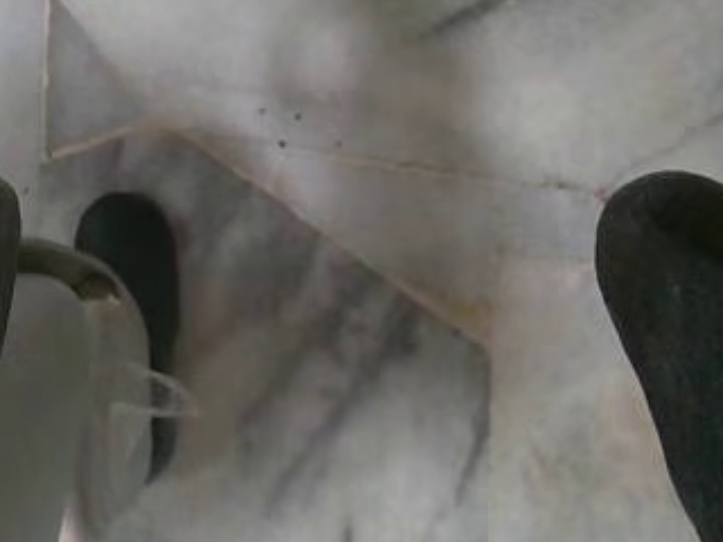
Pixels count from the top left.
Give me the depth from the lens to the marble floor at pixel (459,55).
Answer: About 62.9 cm.
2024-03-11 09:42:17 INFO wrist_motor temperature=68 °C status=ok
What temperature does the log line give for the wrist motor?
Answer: 68 °C
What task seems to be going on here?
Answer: No clear task can be made out; the camera is just pointed down at the floor.
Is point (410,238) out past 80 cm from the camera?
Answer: No.
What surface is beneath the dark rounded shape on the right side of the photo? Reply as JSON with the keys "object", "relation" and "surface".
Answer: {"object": "dark rounded shape on the right", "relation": "above", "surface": "marble-patterned floor"}
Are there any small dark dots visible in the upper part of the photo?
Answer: Yes, a few.
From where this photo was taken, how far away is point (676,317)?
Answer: About 9.1 cm.
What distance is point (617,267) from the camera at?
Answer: About 10.2 cm.
